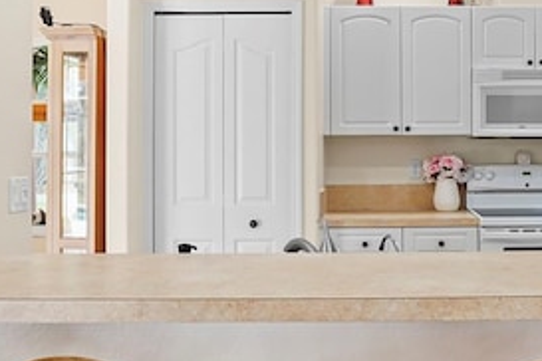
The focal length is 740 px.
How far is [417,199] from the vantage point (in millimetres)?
4631

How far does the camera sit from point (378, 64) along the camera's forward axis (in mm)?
4331

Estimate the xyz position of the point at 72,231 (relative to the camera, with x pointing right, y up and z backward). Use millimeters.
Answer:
(-1556, -400, -6239)

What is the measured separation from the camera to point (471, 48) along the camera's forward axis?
4.24 metres

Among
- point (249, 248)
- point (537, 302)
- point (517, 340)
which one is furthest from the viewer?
point (249, 248)

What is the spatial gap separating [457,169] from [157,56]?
1.88 metres

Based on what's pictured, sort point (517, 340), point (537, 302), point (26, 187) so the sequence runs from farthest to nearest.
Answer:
1. point (26, 187)
2. point (517, 340)
3. point (537, 302)

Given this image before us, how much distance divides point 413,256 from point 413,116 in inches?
115

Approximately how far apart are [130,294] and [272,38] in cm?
287

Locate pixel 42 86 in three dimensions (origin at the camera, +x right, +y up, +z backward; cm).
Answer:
(-190, 81, -661)

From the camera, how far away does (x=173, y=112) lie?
13.4ft

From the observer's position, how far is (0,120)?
261 cm

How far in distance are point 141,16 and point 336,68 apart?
3.71 ft

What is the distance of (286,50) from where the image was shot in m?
3.94

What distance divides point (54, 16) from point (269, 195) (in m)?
3.57

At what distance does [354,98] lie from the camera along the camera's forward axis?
4.36m

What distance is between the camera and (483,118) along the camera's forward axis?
425 centimetres

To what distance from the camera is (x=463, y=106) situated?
4281 mm

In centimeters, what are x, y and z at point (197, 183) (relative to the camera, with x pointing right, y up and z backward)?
(-38, -1, -407)

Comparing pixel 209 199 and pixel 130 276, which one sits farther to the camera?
pixel 209 199

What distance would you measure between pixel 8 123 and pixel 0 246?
42 cm

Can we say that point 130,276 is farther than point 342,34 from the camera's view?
No
